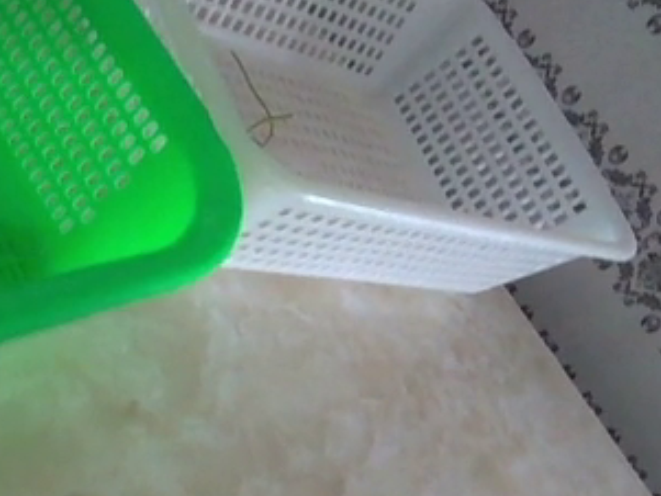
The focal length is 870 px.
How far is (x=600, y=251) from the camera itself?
53.6 cm

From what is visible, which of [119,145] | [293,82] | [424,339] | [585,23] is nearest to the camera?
[119,145]

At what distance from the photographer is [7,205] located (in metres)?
0.380

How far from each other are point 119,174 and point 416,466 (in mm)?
231

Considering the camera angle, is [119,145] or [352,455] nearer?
[119,145]

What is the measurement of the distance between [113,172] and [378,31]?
0.357 m

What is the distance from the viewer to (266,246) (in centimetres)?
43.2

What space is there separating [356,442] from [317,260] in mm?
99

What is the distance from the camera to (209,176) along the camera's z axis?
342 millimetres

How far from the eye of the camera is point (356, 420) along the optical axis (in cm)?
46.5

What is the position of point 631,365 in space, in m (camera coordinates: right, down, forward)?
(0.233, 0.093, 0.710)

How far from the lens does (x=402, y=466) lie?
18.39 inches

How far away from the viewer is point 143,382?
38.0 cm

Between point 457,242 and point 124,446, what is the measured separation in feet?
0.719

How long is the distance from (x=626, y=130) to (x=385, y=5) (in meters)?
0.206

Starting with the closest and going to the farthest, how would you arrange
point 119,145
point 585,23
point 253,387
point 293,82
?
point 119,145 → point 253,387 → point 293,82 → point 585,23

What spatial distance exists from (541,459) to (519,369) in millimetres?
73

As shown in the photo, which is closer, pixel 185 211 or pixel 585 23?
pixel 185 211

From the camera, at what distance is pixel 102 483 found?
0.333 meters

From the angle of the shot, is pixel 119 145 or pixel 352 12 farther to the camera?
pixel 352 12

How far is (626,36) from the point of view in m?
0.692

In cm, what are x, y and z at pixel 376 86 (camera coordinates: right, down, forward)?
(3.4, -12.5, 70.0)

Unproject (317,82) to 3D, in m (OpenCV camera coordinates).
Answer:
(-0.011, -0.121, 0.653)
